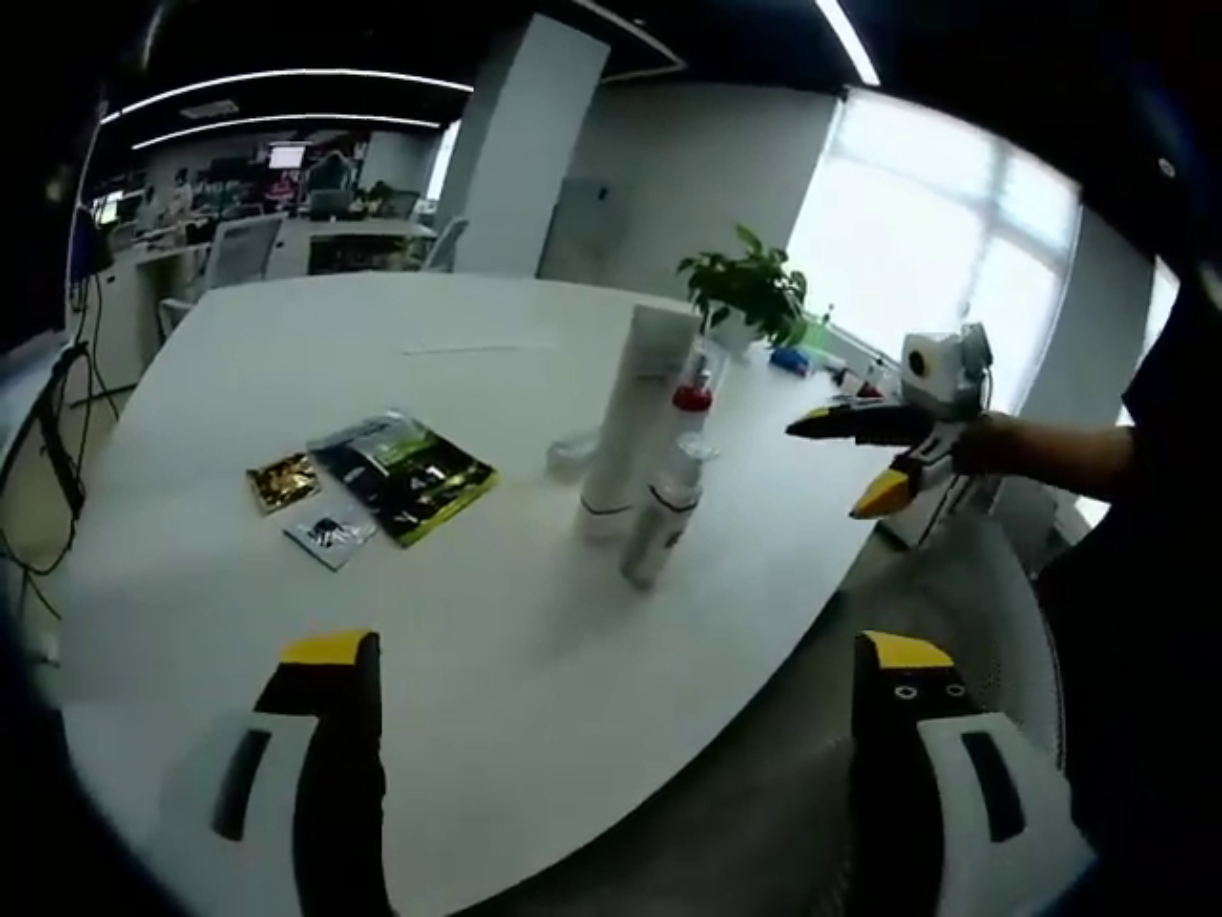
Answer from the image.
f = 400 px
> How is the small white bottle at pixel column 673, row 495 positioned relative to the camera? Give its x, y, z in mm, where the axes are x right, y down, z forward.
(34, 24, 249)
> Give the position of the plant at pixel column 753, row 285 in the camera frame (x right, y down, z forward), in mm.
(359, -459, 968)
